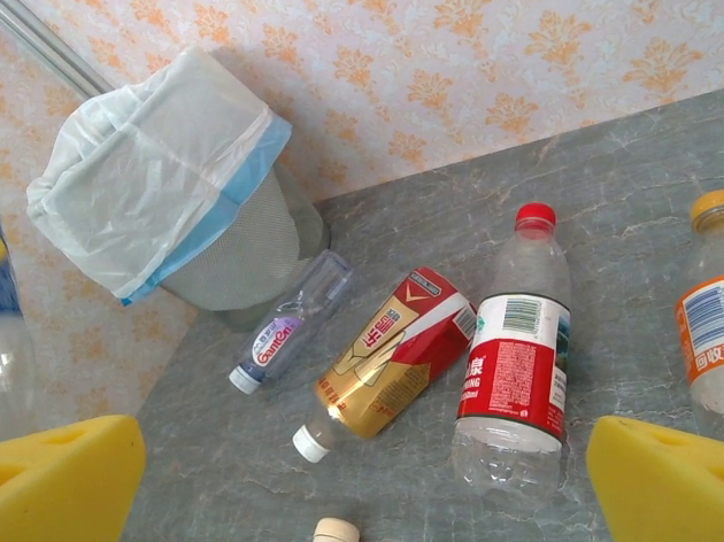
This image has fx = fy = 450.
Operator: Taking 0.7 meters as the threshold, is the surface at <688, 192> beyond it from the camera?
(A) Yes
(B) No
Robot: B
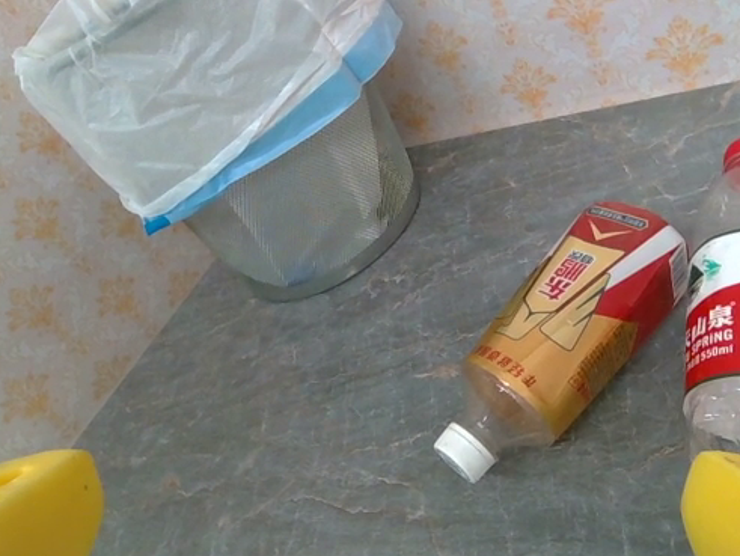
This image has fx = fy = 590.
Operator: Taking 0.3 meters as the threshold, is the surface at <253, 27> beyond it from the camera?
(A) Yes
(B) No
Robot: A
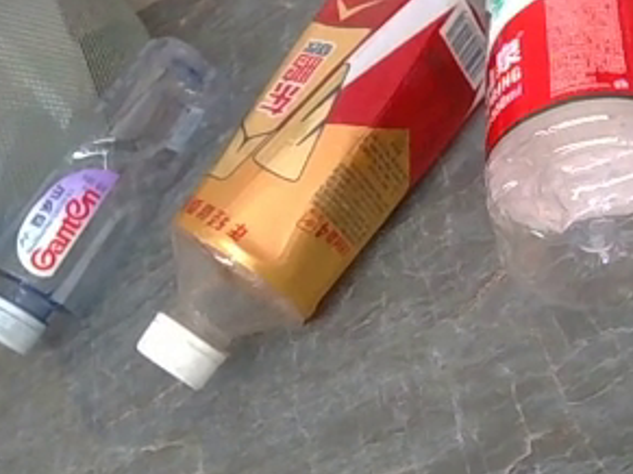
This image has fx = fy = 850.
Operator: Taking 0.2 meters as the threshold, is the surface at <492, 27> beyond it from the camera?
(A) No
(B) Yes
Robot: B
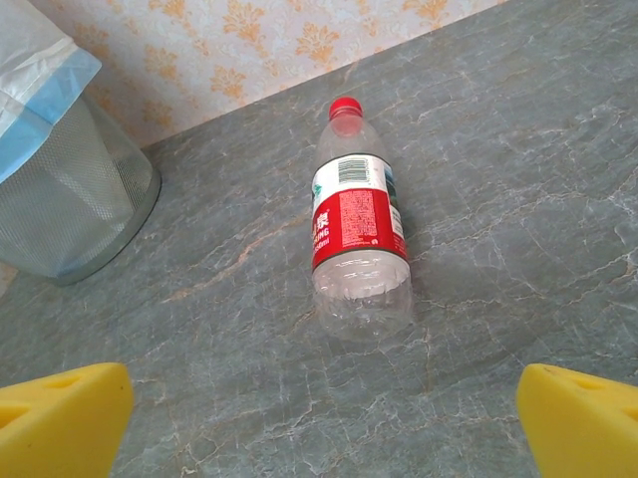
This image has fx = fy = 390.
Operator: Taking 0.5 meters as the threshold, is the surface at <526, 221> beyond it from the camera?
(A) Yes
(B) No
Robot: B
